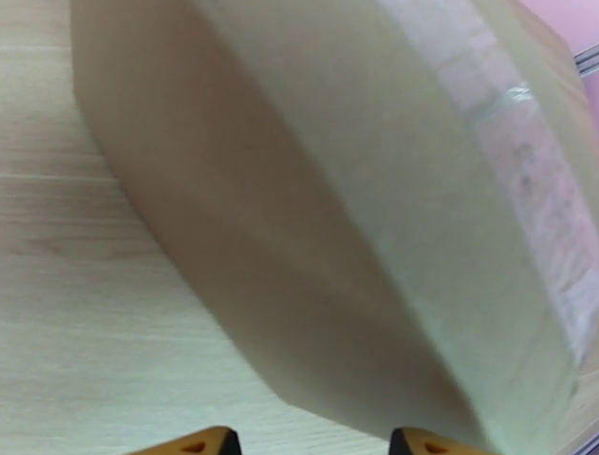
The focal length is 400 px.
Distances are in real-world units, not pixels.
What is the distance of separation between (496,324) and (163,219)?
140 mm

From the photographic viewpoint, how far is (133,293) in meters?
0.201

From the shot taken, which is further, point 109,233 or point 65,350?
point 109,233

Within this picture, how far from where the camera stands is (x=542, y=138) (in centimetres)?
9.7

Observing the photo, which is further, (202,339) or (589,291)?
(202,339)

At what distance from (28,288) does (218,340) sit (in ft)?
0.376

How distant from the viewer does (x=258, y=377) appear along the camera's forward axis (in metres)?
0.221

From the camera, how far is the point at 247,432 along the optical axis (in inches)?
8.28

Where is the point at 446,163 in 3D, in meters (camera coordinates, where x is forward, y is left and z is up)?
(0.076, -0.030, 0.013)

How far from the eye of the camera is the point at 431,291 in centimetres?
7.0

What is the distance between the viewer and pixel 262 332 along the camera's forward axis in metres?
0.152

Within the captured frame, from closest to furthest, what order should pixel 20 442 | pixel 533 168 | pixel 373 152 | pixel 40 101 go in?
pixel 373 152 → pixel 533 168 → pixel 20 442 → pixel 40 101

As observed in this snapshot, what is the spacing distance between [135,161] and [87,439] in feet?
0.495

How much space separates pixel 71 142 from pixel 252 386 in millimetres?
178

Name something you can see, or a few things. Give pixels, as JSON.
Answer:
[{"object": "box", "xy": [326, 198]}]

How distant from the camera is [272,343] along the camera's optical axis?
0.150 meters

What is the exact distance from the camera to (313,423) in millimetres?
229

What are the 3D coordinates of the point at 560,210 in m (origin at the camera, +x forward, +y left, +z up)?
(0.095, -0.074, 0.006)
